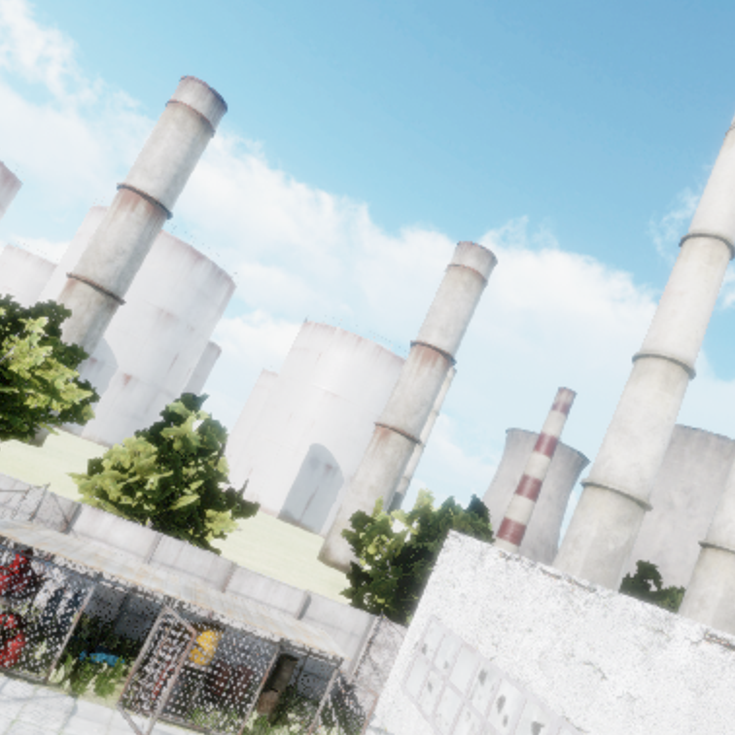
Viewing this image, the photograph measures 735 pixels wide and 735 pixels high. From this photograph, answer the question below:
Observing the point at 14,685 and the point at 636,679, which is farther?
the point at 14,685

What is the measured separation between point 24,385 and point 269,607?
42.2 feet

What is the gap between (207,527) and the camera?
24.8 metres

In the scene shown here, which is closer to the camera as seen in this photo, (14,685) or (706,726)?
(706,726)

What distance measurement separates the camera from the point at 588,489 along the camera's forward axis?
25.1 m

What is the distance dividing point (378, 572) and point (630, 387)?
14017mm

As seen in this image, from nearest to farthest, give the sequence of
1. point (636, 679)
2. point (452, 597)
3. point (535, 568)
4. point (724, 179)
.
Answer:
point (636, 679), point (535, 568), point (452, 597), point (724, 179)

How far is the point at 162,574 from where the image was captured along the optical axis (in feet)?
66.0

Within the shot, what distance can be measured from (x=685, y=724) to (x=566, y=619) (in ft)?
13.4

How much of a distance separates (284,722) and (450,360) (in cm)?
5786

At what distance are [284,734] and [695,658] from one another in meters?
13.1

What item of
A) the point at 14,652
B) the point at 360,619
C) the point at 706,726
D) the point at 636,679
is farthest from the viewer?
the point at 360,619

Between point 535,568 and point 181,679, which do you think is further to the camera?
point 181,679

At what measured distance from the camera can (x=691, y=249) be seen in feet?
89.2

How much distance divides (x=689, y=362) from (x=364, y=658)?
18296 mm

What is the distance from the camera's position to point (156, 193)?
6961cm

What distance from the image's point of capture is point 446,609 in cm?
1897

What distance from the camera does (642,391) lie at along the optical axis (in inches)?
1001

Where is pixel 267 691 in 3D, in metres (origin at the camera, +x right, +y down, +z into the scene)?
(-3.14, 10.53, 19.66)

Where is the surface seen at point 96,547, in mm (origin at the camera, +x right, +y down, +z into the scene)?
(-8546, 5876, 20401)

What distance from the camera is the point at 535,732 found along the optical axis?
21.3 metres

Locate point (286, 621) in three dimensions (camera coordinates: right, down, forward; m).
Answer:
(-2.61, 8.61, 20.59)

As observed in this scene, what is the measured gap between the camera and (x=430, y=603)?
66.3 feet
